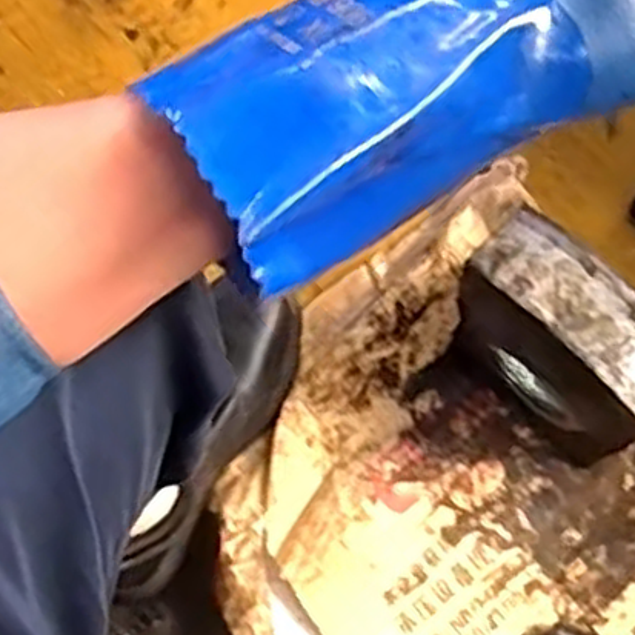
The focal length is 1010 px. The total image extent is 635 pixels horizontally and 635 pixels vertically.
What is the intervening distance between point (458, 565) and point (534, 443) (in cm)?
10.9

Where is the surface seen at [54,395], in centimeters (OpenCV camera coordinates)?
(-9.1, 2.7, 35.5)

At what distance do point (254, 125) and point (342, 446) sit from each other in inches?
20.39

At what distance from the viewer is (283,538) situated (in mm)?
724

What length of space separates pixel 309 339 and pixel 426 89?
0.520 metres

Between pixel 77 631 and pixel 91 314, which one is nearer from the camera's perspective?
pixel 91 314

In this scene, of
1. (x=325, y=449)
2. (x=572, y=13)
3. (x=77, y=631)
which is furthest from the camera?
(x=325, y=449)

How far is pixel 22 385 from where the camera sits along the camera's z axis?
0.310m

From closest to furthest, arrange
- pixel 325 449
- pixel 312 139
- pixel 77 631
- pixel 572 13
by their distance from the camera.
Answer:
pixel 312 139 < pixel 572 13 < pixel 77 631 < pixel 325 449

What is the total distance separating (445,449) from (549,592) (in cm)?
12.9

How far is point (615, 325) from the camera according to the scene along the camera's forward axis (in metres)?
0.607

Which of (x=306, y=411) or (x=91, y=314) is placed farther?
(x=306, y=411)

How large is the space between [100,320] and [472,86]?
0.430ft

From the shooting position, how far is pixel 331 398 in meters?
0.772

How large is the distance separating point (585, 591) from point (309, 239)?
1.738 ft

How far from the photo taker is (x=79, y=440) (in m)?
0.374

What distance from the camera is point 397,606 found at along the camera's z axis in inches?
28.14

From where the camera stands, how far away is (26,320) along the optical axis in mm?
297

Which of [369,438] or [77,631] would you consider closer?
[77,631]

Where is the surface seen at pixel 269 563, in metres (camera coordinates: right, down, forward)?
(-0.033, 0.175, 0.717)

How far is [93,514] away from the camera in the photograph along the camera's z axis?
39.8cm

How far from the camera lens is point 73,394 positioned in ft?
1.180

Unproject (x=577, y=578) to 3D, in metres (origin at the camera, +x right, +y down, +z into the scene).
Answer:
(0.192, 0.193, 0.739)
